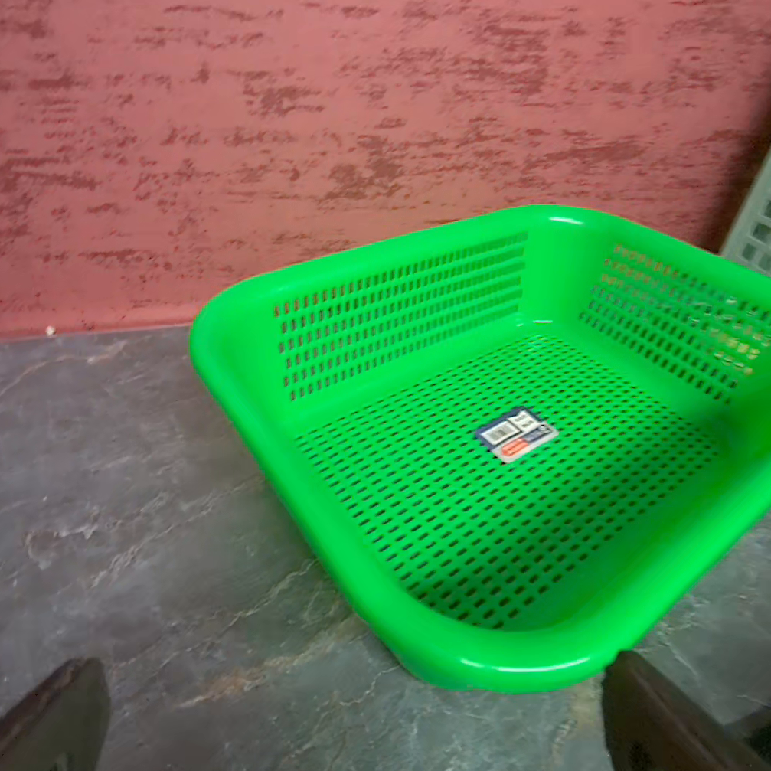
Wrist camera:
| hand lateral shift for the bright green basket at (696, 379) (inches; positive means right) | 10.7 |
| camera depth of the bright green basket at (696, 379) (inches) | 15.9 |
